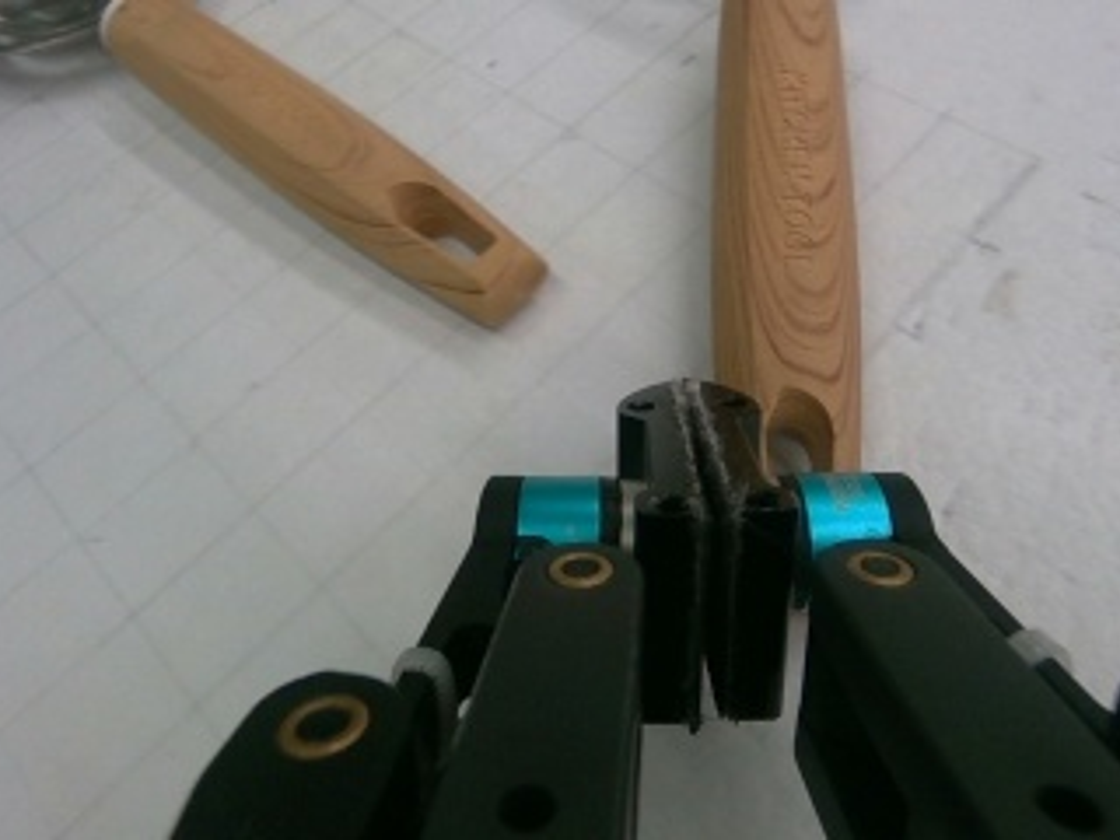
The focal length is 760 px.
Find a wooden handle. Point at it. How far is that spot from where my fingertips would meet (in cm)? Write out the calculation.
Where the fingertips would meet: pixel (662, 462), depth: about 11.2 cm
Wooden handle: pixel (330, 162), depth: about 13.8 cm
Forward = object depth - fingertip depth = 13.8 - 11.2 = 2.6 cm
Right of the fingertips: about -5.8 cm
Down from the fingertips: about -5.3 cm
Straight-line distance = sqrt(forward^2 + right^2 + down^2) = sqrt(2.6^2 + (-5.8)^2 + (-5.3)^2) = 8.3 cm
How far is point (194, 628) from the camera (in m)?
0.116
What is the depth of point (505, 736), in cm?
4.8
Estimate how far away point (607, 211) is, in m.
0.146
